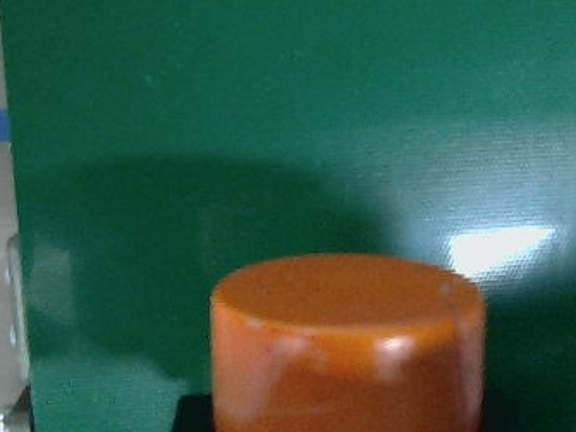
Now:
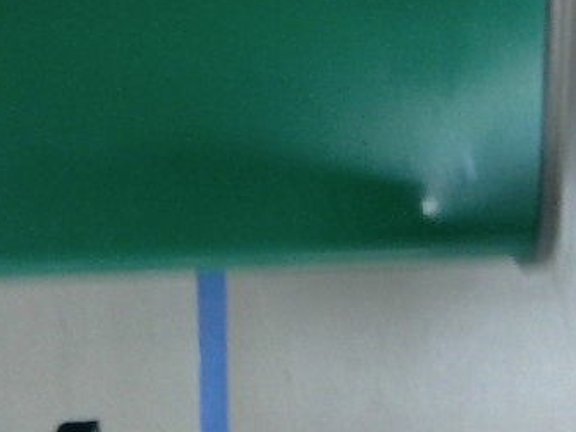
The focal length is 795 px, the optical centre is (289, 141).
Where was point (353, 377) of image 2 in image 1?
out of view
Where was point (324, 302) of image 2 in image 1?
out of view
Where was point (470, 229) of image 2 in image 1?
out of view
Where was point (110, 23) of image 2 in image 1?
out of view
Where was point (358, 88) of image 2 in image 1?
out of view
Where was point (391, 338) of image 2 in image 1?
out of view
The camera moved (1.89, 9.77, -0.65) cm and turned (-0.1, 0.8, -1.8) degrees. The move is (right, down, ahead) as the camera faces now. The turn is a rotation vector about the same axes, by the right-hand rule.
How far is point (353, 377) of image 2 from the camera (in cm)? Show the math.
In image 1: out of view, so can't triangulate
Depth by eye: about 28.5 cm
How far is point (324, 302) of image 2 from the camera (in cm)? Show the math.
In image 1: out of view, so can't triangulate
Depth by eye: about 28.1 cm
